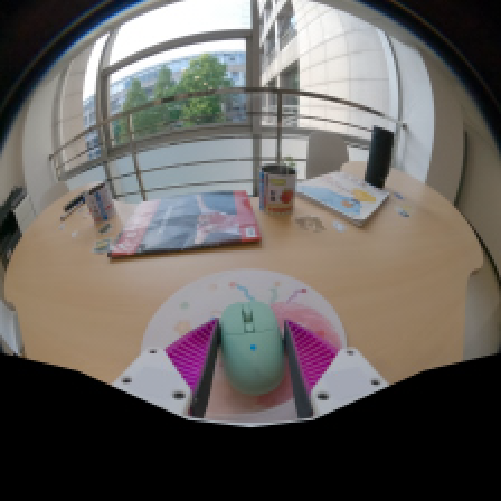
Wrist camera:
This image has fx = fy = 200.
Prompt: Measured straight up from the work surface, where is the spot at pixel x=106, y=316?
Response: 0.0 inches.

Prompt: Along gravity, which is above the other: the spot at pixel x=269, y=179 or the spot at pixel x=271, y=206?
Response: The spot at pixel x=269, y=179.

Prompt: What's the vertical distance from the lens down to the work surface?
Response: 7.9 inches.

